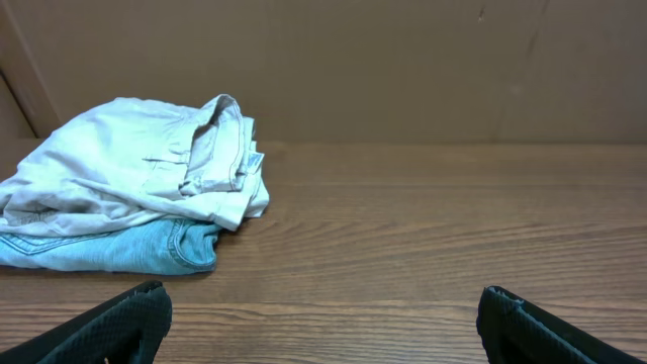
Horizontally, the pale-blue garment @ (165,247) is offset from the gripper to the left.
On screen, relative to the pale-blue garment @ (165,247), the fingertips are lower.
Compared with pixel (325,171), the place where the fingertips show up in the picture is lower.
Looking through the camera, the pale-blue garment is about 304 millimetres away.
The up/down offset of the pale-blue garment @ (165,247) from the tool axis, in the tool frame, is 115 millimetres down.
